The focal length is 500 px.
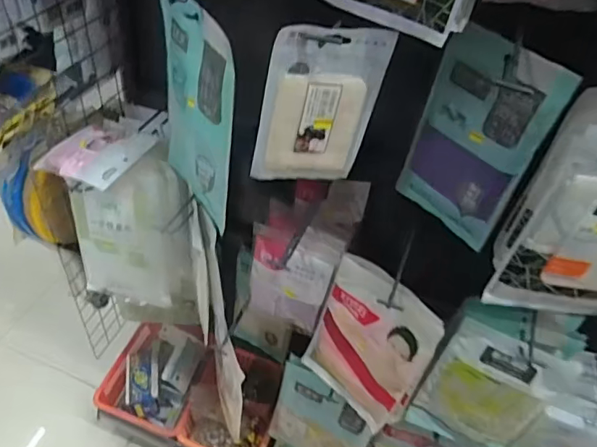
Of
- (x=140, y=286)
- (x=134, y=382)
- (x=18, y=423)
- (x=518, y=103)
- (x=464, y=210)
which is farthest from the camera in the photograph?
(x=18, y=423)

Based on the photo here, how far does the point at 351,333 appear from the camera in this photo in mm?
854

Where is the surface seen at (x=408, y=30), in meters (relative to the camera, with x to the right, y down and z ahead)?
(0.105, -0.187, 0.502)

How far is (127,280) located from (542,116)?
0.770 metres

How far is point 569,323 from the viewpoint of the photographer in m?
0.799

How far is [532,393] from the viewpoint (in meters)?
0.783

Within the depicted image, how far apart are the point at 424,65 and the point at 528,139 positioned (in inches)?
11.19

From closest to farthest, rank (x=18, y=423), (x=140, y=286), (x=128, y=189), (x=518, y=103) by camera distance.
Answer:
(x=518, y=103)
(x=128, y=189)
(x=140, y=286)
(x=18, y=423)

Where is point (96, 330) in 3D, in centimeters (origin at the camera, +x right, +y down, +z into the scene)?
(-52.3, 27.9, 125.4)

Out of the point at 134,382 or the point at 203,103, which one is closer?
the point at 203,103

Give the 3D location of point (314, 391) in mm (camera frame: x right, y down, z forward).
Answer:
(31, 344, 1017)

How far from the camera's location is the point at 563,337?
758 mm

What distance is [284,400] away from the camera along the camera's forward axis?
109.8cm

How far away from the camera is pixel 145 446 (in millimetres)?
1371

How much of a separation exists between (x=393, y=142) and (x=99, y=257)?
24.19 inches

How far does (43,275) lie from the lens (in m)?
1.748

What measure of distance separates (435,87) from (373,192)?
0.345m

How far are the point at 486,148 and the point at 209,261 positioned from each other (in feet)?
1.600

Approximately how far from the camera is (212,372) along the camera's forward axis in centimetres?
130.7

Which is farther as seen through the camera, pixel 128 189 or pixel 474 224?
pixel 128 189

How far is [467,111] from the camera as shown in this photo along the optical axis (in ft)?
2.182

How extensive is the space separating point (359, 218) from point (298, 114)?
0.504m
